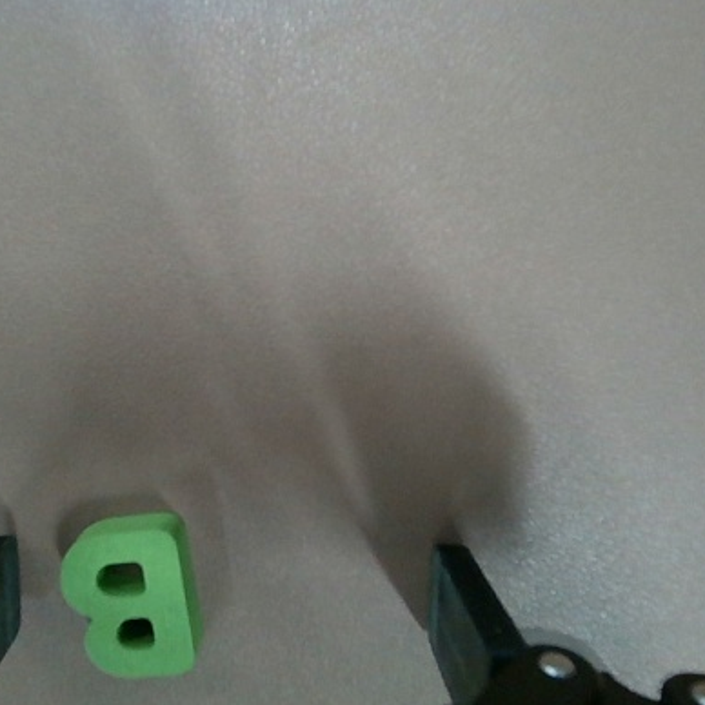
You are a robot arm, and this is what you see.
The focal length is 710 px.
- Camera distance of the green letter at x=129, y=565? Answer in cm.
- 14.4 centimeters.
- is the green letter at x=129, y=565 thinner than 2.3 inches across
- yes
